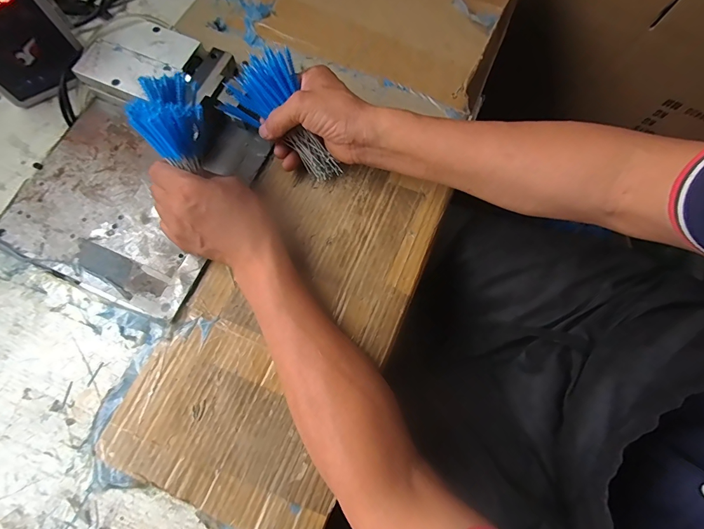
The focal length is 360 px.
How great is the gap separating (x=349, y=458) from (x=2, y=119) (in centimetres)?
56.1

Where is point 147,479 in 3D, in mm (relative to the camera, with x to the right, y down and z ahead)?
(-185, 194, 322)

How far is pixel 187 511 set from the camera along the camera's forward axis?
320 millimetres

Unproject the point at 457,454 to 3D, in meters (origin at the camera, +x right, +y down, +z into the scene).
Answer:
(0.121, 0.219, 0.411)

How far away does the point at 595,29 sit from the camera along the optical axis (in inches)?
24.50

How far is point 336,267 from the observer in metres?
0.388

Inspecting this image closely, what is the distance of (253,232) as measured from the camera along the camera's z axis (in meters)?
0.331

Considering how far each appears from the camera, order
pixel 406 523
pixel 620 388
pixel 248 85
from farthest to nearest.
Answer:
pixel 248 85, pixel 620 388, pixel 406 523

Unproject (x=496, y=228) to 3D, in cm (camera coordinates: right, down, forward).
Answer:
(18.5, -4.6, 45.7)

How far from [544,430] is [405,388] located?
156mm

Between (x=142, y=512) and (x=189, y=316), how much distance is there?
0.577ft

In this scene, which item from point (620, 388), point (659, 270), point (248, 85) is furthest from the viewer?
point (659, 270)

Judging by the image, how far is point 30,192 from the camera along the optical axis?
1.305ft

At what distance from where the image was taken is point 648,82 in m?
0.667

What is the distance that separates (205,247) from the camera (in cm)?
34.3

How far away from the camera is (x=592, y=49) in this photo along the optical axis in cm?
65.8

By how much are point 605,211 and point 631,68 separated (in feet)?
1.811

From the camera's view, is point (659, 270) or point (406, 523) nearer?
point (406, 523)

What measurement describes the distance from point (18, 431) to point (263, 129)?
0.376 m

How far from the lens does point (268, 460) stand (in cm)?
33.2

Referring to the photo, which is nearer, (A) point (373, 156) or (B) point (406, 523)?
(B) point (406, 523)

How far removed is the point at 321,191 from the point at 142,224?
199 mm

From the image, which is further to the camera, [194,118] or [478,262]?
[478,262]
